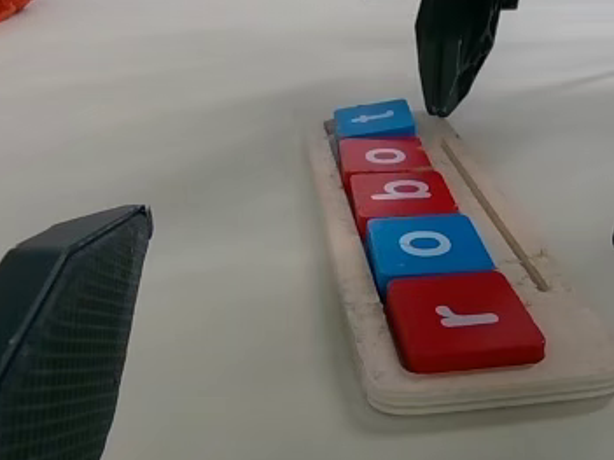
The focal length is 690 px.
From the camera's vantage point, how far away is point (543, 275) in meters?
0.201

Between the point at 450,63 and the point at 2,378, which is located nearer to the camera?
the point at 2,378

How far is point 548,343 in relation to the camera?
0.580 ft

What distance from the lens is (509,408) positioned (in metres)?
0.163

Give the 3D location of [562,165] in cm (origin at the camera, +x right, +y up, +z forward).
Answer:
(10.8, 2.7, 28.8)

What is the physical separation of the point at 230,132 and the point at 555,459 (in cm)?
22.4

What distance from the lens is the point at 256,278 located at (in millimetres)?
216

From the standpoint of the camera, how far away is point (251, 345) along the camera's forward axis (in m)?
0.189

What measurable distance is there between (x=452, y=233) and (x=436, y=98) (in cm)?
9.8

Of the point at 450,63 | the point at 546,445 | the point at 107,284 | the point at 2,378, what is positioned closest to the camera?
the point at 2,378

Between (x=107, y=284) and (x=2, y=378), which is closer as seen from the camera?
(x=2, y=378)

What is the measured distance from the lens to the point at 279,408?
0.169m

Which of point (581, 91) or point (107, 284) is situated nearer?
point (107, 284)

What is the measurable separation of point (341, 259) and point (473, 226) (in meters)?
0.043

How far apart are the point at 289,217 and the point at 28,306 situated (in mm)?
184

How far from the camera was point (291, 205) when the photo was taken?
260 mm

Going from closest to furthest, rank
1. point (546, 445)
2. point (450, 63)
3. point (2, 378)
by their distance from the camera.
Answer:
point (2, 378)
point (546, 445)
point (450, 63)

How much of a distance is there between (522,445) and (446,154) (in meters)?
0.160

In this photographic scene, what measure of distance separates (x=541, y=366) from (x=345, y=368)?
4.9cm

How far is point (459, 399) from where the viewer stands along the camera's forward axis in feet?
0.539

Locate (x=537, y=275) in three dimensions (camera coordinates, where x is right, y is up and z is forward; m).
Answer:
(0.068, -0.014, 0.202)

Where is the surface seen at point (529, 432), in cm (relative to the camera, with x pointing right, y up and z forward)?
(5.0, -4.6, 15.5)

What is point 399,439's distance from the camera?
15.7 cm
